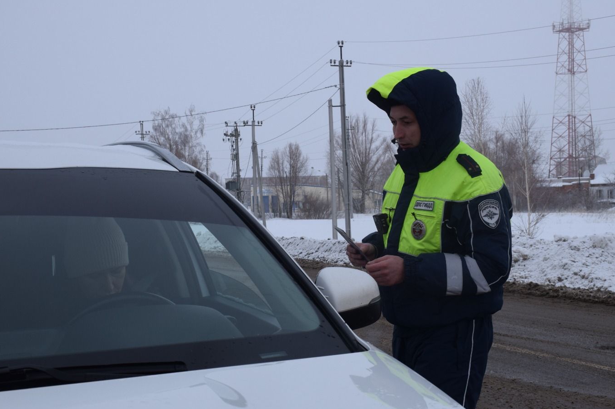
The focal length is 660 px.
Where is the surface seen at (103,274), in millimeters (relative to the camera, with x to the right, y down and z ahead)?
(-623, 213, 2025)

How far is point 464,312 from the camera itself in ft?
8.41

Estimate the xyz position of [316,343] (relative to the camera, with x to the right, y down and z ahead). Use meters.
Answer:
(0.03, 0.40, 1.89)

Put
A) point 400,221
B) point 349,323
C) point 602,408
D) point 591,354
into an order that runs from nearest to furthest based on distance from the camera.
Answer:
point 349,323 < point 400,221 < point 602,408 < point 591,354

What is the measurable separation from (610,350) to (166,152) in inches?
219

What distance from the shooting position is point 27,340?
1.73 meters

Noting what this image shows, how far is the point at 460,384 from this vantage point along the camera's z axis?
2528 millimetres

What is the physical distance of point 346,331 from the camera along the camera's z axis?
1.97 meters

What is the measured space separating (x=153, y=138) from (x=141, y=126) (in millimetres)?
1883

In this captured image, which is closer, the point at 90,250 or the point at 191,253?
the point at 90,250

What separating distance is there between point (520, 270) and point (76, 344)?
11.2 m

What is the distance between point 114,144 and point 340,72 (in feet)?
101

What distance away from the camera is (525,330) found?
7502mm

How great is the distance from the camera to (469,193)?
2529 millimetres

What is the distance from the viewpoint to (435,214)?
8.53ft

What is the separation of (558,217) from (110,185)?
40.7m

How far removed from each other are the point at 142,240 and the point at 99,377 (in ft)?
2.05

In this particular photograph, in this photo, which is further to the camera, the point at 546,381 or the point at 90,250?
the point at 546,381

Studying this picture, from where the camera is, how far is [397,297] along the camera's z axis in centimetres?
272

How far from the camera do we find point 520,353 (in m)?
6.41

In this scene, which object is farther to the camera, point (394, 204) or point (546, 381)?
point (546, 381)

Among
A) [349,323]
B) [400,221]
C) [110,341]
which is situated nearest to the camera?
[110,341]

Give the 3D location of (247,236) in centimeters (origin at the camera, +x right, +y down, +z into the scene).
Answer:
(-20, 11, 222)
